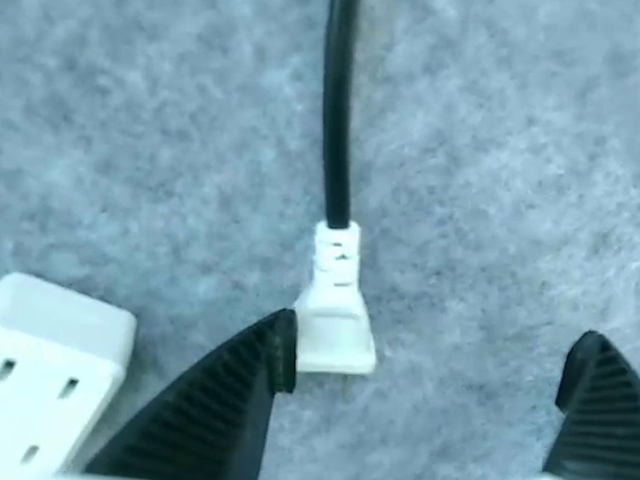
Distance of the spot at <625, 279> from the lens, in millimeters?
Approx. 147 mm.
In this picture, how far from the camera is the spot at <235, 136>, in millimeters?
Approx. 108 mm.
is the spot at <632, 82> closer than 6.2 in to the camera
Yep.
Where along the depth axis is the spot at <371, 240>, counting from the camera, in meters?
Approx. 0.126 m.
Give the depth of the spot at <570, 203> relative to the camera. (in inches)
Approx. 5.2 in.
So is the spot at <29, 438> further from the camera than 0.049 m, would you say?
Yep.
